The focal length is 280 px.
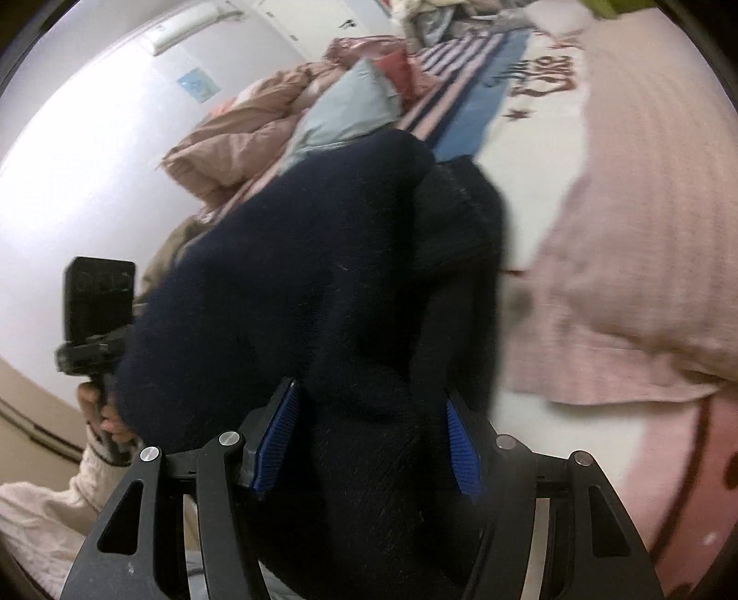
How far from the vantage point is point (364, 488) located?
81 mm

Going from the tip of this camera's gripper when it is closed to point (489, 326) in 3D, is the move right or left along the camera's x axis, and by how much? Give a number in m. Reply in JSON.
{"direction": "right", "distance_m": 0.063}

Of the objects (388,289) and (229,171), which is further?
(229,171)

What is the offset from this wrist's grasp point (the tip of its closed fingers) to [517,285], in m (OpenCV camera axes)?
(0.084, -0.052, 0.013)

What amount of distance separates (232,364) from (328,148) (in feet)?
1.530

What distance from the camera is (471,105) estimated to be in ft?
0.985

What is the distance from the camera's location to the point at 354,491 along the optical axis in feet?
0.266

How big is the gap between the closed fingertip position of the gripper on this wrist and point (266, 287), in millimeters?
68

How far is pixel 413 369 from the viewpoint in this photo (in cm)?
11.6

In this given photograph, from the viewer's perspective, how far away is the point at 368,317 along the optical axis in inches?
4.50

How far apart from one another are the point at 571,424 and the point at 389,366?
3.43 inches

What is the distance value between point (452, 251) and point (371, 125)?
383 millimetres

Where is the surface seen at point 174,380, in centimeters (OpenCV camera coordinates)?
(-8.9, 3.2, 10.8)

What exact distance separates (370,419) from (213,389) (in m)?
0.069

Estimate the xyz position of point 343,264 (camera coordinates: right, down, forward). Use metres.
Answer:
(-0.009, -0.021, 0.125)

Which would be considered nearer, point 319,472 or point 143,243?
point 319,472

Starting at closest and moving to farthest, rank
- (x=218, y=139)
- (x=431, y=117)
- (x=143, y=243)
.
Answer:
(x=431, y=117), (x=218, y=139), (x=143, y=243)

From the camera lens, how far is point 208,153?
64.2cm

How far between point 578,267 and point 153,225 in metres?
2.671

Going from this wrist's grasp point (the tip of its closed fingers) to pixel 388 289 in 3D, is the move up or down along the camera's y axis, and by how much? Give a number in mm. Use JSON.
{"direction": "up", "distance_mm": 46}

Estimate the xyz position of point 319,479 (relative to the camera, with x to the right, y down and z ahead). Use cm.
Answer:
(-1.6, 5.9, 8.7)

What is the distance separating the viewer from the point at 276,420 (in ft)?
0.272

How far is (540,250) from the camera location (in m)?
0.141

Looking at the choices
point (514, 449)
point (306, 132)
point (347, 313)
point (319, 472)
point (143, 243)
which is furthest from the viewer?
point (143, 243)

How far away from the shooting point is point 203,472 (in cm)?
5.6

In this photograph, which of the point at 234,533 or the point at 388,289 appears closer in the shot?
the point at 234,533

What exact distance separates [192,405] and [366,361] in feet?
0.264
